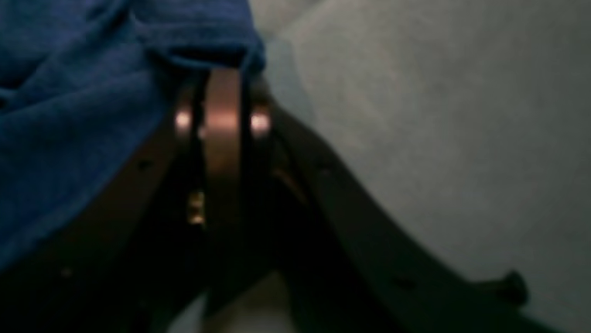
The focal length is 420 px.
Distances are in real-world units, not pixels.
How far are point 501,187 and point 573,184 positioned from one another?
0.056ft

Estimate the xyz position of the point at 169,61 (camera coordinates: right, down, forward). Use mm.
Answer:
(-35, -29, 113)

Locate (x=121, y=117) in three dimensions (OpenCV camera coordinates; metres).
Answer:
(-0.051, -0.014, 0.118)

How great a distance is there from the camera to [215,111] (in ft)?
0.289

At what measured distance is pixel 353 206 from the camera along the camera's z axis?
76 millimetres

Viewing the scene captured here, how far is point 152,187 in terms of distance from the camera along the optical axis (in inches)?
2.96

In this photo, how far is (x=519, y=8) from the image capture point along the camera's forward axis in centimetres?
12.4

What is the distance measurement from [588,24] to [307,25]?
75 mm

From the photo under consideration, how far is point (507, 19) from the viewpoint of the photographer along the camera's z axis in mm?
124

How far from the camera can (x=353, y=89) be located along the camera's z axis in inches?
5.09

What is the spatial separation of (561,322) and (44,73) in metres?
0.159

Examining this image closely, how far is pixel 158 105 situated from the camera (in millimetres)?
118

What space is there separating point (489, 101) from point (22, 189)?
0.139 m

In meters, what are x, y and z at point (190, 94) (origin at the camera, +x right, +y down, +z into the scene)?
(-0.024, -0.017, 0.095)

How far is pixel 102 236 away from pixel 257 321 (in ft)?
0.241

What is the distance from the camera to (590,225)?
12.3 cm

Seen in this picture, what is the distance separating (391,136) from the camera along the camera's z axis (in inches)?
5.05
